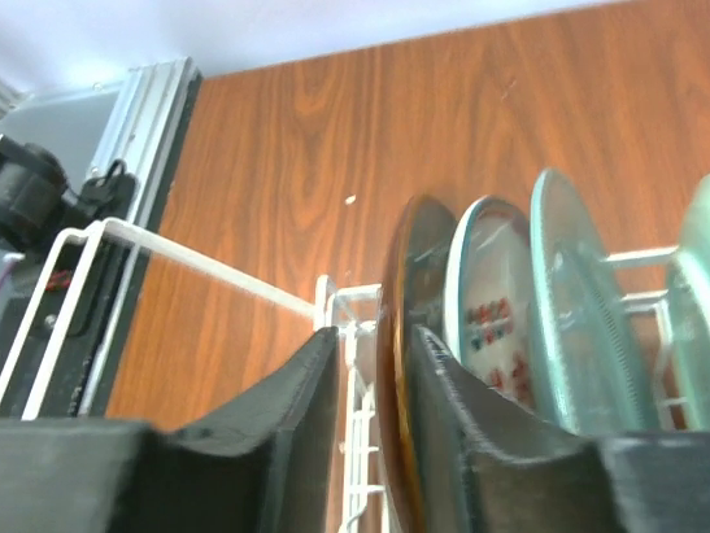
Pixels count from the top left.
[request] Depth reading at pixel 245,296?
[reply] Around 19.0 inches.
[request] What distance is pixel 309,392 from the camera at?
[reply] The camera is 3.7 inches from pixel 309,392.
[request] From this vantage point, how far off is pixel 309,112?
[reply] Approximately 22.9 inches.
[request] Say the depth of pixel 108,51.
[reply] Depth: 27.3 inches.
